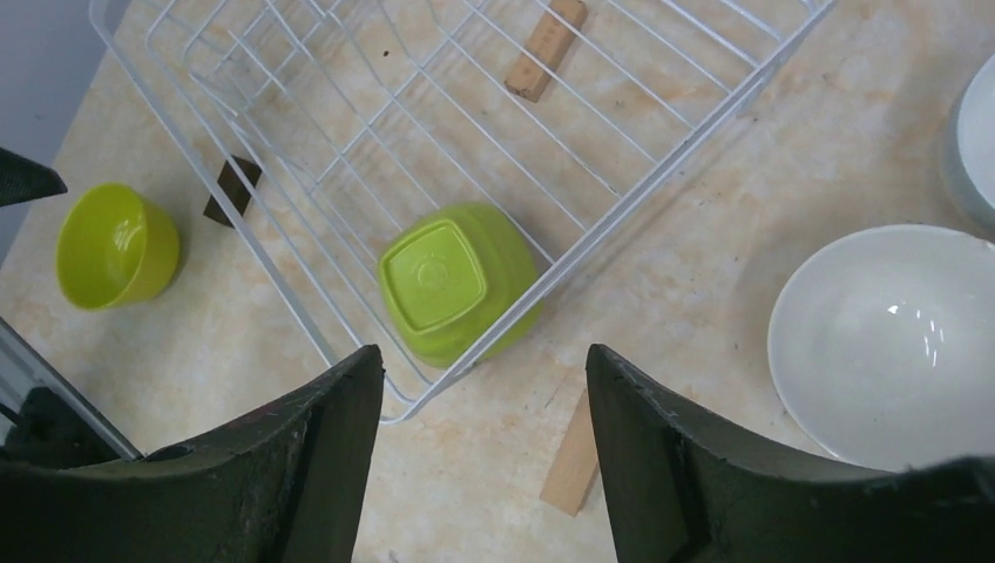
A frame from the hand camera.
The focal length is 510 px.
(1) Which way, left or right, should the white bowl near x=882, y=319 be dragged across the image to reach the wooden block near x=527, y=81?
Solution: left
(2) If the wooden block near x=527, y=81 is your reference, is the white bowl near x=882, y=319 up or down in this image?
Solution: down
